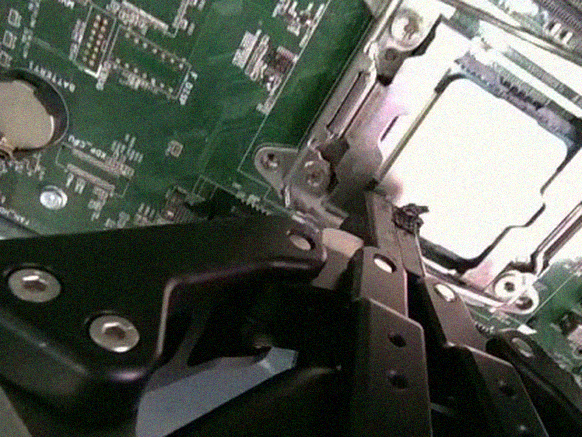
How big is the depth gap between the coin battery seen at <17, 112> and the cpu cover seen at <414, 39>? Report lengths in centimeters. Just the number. 2.4
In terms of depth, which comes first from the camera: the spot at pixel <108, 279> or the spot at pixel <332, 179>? spot at pixel <108, 279>
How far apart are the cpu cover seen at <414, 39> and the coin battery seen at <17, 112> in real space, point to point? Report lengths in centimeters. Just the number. 10.8
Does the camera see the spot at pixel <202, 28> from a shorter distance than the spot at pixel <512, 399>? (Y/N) N
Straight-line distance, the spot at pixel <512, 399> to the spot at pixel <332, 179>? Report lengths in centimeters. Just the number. 8.6
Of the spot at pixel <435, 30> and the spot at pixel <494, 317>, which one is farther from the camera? spot at pixel <494, 317>
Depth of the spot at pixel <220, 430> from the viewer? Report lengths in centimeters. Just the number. 6.9
